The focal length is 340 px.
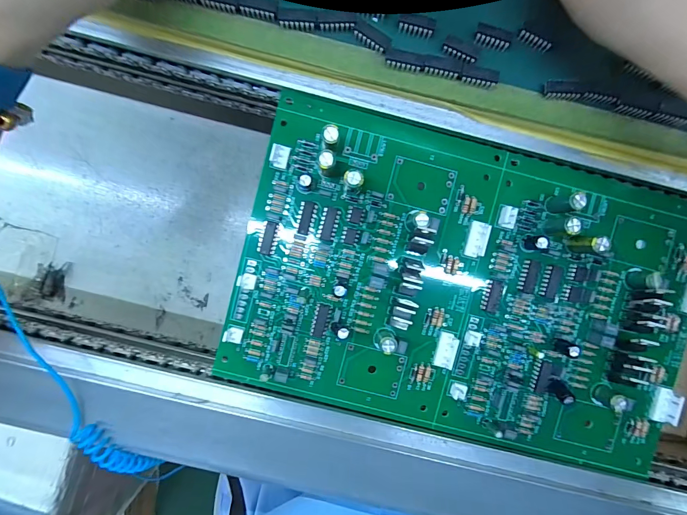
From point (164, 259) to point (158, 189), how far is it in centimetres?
6.0

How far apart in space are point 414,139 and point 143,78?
0.583 feet

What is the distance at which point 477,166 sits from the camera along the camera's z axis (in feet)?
0.634

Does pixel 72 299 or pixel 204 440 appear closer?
pixel 204 440

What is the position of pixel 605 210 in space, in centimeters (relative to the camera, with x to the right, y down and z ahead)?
(14.9, -2.7, 19.5)

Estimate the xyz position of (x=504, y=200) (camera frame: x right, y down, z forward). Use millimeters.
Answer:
(91, -32, 195)

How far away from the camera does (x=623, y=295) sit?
0.197m

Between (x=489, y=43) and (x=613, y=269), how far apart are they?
5.60 inches

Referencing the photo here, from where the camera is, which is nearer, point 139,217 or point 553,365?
point 553,365

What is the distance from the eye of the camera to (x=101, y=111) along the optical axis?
289 millimetres

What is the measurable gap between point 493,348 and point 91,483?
630 millimetres

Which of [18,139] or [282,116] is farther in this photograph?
[18,139]

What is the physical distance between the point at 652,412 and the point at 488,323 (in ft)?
0.357

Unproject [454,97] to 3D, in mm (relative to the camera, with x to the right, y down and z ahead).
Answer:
(57, -82, 176)

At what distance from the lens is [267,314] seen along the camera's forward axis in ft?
0.640

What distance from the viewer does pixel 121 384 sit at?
0.186 meters

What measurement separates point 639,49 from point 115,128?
1.141 ft

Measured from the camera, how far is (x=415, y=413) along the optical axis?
200 millimetres

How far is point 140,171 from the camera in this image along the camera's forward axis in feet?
0.958

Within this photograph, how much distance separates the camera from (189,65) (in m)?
0.191

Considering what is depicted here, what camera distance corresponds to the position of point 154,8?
0.175 meters
